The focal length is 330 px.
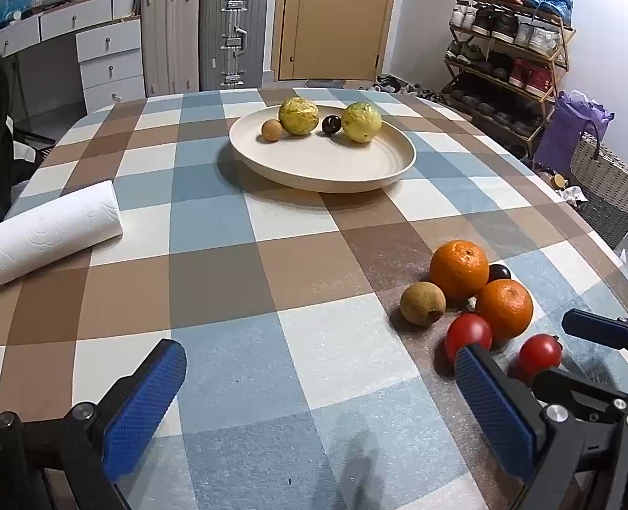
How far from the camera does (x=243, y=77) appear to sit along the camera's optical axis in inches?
65.50

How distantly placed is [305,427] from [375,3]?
2.814m

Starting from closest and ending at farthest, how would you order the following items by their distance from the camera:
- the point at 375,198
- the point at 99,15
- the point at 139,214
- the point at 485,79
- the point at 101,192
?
the point at 101,192, the point at 139,214, the point at 375,198, the point at 99,15, the point at 485,79

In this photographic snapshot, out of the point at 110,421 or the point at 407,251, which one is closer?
the point at 110,421

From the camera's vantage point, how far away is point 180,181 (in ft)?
1.039

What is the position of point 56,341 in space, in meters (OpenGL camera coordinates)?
(-0.180, -0.061, -0.168)

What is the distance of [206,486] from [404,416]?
119 millimetres

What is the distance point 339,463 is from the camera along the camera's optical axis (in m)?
0.148

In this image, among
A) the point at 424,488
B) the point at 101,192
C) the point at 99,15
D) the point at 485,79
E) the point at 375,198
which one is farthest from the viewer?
the point at 485,79

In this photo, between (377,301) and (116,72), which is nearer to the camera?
(377,301)

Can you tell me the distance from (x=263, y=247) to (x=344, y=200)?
103 millimetres

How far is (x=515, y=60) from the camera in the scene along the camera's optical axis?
1.273 m

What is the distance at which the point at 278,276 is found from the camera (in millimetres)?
241

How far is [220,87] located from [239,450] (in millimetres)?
1930

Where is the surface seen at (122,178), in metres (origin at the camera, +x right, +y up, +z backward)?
(-0.215, 0.085, -0.312)

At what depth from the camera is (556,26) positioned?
3.202ft

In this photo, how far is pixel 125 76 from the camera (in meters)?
1.388

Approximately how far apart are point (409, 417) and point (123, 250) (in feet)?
0.808

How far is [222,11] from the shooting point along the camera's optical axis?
1.333 meters

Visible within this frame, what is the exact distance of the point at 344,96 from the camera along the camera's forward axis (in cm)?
56.8

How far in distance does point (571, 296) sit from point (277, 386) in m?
0.283

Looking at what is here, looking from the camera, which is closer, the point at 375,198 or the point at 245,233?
the point at 245,233

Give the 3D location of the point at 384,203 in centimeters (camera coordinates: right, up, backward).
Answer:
(7.1, 5.2, -32.2)
